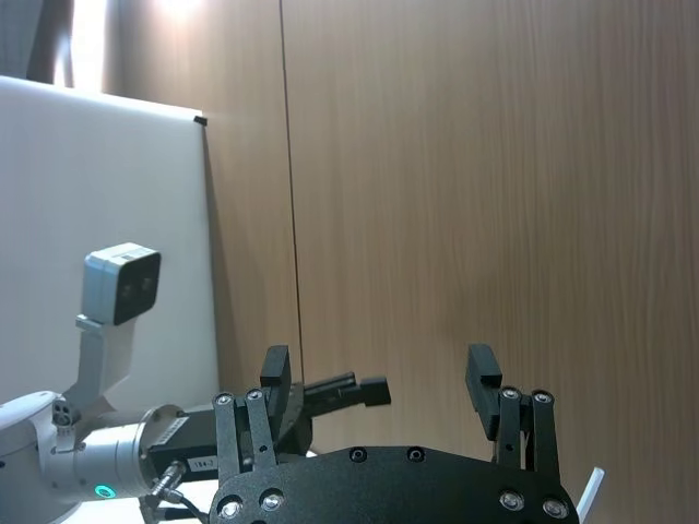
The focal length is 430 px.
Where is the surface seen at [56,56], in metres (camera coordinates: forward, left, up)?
(2.008, 1.395, 0.975)

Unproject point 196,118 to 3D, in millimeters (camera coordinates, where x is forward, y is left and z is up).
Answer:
(1021, 371, 344)

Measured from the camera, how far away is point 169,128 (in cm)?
97.3

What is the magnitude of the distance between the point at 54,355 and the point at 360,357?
62.9cm

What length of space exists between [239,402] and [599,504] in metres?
0.410

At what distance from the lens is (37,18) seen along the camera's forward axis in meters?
2.015

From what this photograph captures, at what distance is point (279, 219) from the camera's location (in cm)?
79.2

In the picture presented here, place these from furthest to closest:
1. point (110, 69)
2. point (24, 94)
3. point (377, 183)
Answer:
point (110, 69) > point (24, 94) > point (377, 183)

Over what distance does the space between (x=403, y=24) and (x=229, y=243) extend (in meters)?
0.595

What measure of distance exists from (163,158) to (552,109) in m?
0.837

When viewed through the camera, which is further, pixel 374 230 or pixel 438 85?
pixel 374 230

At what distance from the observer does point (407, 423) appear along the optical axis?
58.0cm

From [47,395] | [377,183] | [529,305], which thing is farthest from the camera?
[377,183]

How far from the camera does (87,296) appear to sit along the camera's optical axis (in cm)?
25.0

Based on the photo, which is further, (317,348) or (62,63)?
(62,63)

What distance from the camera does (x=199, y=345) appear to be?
1.027 m

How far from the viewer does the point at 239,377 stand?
0.972 m

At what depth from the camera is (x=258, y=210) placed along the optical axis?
0.847 meters

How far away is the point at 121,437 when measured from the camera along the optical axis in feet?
0.896

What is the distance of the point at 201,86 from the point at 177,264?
426mm

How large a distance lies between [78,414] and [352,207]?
0.436 m

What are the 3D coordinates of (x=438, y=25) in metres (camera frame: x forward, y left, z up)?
(0.495, -0.101, 0.275)
